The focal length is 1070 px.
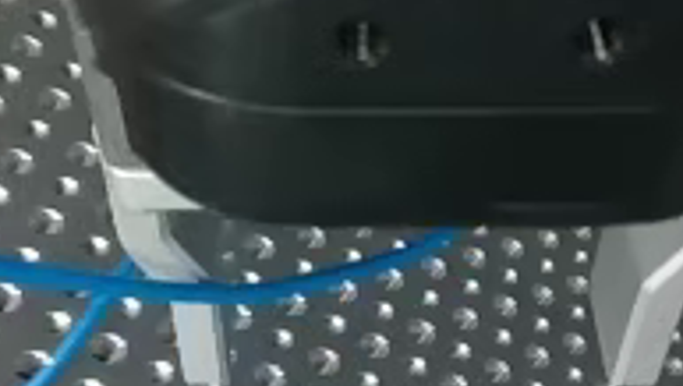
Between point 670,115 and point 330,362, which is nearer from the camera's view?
point 670,115

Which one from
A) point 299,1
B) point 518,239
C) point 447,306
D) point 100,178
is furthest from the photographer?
point 518,239

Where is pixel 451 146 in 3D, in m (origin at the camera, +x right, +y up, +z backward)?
(0.009, 0.004, -0.087)

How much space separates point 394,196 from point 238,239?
0.22 metres

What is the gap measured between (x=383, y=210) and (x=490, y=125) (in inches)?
0.50

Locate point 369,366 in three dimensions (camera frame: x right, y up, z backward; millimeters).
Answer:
(8, -50, -306)

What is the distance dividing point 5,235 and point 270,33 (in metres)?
0.21

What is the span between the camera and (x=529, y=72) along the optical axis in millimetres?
81

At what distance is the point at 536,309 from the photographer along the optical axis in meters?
0.36

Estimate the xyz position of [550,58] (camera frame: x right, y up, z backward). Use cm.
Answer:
(1.5, 1.0, -8.0)

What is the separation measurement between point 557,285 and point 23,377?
19.4 cm

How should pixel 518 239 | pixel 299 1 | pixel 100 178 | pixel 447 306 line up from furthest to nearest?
pixel 518 239 > pixel 447 306 > pixel 100 178 > pixel 299 1

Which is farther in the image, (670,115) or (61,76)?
(61,76)

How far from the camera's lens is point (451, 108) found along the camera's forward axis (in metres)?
0.08

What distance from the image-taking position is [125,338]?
10.70 inches

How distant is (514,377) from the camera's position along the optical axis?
33.3cm

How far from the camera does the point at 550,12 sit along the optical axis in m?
0.08

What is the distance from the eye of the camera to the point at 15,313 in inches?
10.26

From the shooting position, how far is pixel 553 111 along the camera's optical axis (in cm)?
8.5

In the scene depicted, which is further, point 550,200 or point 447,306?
point 447,306

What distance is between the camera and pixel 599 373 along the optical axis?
355 mm

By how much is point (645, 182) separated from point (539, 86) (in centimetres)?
1.6
